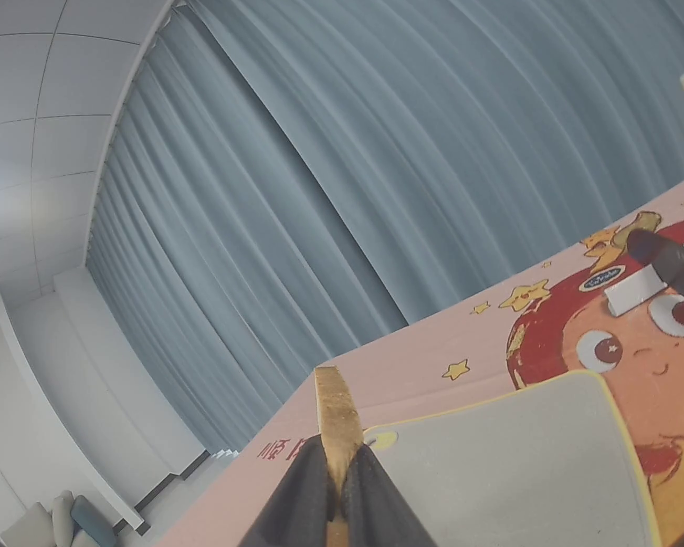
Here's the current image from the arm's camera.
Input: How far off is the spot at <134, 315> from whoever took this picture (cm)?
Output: about 227.7 centimeters
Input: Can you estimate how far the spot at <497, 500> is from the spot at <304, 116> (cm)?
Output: about 122.1 centimeters
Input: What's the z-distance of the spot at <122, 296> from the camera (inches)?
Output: about 90.6 inches
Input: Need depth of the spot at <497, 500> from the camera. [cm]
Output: about 12.3 centimeters
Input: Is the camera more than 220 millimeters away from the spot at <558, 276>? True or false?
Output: true
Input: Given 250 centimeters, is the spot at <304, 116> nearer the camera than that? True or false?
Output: true
